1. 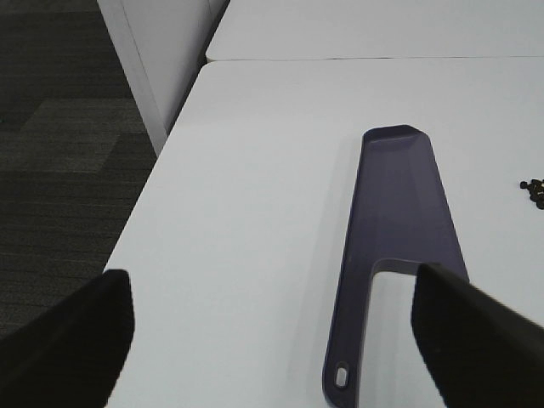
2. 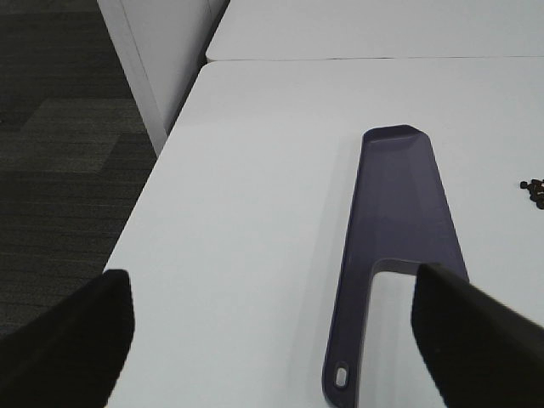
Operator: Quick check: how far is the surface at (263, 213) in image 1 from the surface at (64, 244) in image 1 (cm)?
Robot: Approximately 116.3cm.
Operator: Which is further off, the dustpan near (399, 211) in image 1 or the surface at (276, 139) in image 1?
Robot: The surface at (276, 139) in image 1.
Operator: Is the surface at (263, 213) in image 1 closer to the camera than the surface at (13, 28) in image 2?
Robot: Yes.
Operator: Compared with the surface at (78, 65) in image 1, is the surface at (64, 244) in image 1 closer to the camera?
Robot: Yes.
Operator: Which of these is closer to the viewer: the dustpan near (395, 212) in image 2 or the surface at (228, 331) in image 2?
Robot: The surface at (228, 331) in image 2.
